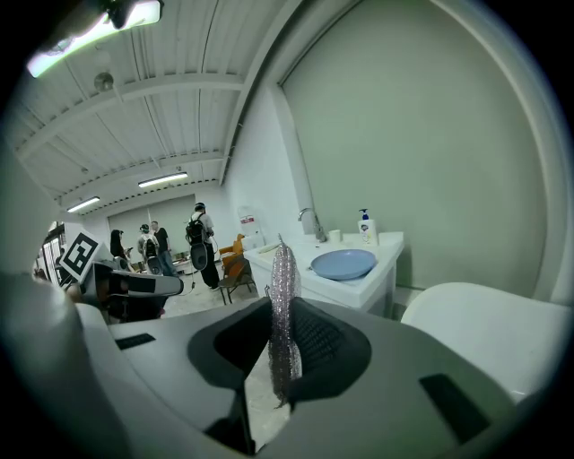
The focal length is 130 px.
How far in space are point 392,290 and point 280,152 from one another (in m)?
1.401

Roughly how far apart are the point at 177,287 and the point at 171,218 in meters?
4.772

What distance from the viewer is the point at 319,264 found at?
0.558 m

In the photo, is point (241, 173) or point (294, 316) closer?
point (294, 316)

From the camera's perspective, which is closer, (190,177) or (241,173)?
(241,173)

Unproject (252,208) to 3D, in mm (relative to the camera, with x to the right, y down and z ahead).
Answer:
(-491, -325, 2034)

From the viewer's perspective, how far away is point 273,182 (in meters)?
1.453

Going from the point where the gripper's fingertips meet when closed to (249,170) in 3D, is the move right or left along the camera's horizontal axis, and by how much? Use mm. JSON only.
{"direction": "left", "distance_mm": 543}

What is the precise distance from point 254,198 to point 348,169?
1.524 meters

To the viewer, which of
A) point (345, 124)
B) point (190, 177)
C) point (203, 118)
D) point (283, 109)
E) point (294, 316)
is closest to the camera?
point (294, 316)

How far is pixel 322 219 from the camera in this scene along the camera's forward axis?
1180mm

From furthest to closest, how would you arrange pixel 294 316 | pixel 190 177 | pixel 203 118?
pixel 190 177 > pixel 203 118 > pixel 294 316

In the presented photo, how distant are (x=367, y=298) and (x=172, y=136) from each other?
321.5 cm

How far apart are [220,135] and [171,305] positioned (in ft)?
10.957

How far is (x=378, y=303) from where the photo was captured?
0.505m

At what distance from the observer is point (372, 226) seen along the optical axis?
613mm

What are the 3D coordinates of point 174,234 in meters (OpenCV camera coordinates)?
(-3.412, 0.149, 3.535)

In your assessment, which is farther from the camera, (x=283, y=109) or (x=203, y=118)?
(x=203, y=118)

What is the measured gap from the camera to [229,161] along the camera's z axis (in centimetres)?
310.5

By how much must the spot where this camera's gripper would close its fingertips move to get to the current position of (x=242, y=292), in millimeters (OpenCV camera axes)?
(-651, 941, 1865)

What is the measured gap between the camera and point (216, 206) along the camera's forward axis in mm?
4125

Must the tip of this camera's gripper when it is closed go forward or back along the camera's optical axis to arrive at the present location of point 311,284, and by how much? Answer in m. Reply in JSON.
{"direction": "forward", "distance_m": 0.331}

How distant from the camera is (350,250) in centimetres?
58.3

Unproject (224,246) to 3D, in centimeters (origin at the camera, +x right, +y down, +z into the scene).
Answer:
(-191.0, 55.6, 411.0)

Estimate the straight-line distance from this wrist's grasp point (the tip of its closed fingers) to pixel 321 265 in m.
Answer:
0.477

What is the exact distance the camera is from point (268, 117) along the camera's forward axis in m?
1.239

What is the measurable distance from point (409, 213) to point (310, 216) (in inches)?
30.94
